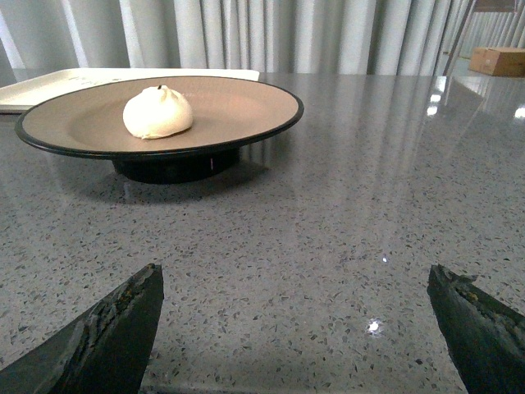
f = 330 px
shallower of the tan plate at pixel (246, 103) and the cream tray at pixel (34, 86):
The tan plate.
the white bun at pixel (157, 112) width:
5.7 cm.
